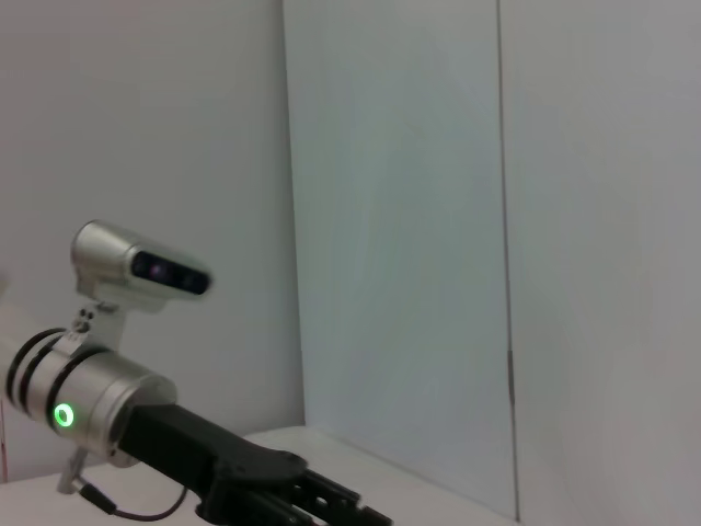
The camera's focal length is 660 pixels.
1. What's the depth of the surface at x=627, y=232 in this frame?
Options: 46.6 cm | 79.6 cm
46.6 cm
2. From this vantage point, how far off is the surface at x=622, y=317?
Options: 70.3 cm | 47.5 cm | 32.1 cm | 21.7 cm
47.5 cm
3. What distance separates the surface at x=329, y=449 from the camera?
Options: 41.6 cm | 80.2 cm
80.2 cm
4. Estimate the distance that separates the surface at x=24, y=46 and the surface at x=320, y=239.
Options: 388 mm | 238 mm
388 mm
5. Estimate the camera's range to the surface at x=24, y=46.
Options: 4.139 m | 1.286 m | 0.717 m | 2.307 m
0.717 m
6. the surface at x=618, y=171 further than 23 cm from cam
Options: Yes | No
Yes
